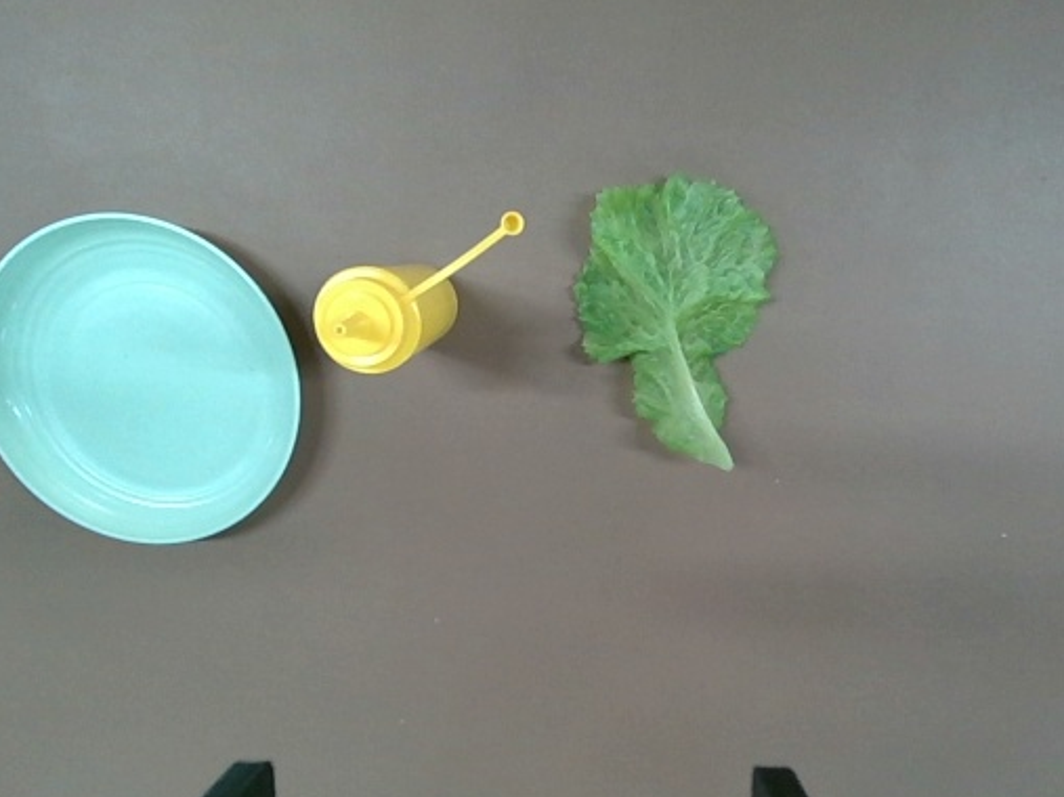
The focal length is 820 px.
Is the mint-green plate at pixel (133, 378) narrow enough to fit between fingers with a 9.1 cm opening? no
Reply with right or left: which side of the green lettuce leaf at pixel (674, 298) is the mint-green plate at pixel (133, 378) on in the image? left
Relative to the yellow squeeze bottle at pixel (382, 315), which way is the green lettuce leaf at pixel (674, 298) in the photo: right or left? right
